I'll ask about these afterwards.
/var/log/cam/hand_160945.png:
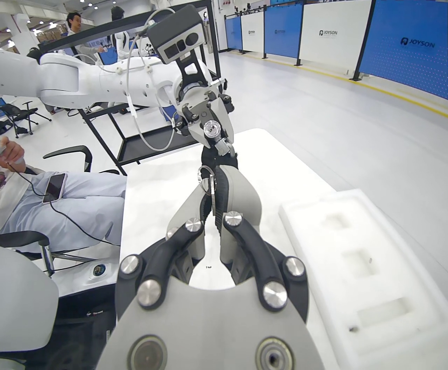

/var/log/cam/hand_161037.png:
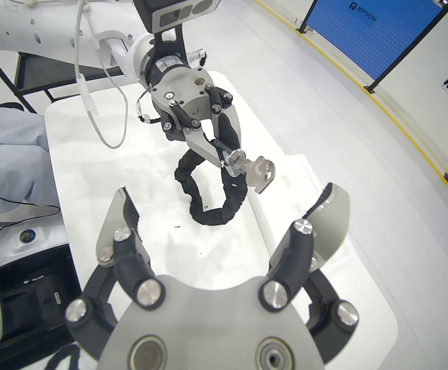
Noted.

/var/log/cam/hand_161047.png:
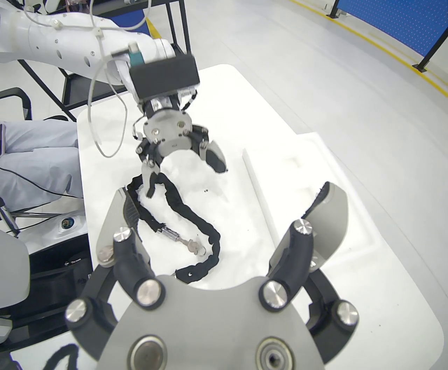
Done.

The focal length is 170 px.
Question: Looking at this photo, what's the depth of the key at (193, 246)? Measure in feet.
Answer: 1.2

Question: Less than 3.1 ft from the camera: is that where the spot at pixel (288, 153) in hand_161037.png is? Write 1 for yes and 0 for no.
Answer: 0

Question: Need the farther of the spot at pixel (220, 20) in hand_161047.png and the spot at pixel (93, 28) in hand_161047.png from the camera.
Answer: spot at pixel (220, 20) in hand_161047.png

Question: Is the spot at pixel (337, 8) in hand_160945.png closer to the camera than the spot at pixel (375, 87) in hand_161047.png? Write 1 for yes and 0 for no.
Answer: 0

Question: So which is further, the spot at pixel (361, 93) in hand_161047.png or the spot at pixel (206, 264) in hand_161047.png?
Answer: spot at pixel (361, 93) in hand_161047.png

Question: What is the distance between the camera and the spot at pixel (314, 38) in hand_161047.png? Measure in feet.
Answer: 6.6

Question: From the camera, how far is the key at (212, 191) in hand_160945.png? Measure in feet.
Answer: 0.4

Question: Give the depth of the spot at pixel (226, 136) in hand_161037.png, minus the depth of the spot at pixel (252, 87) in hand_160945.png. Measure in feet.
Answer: -9.4

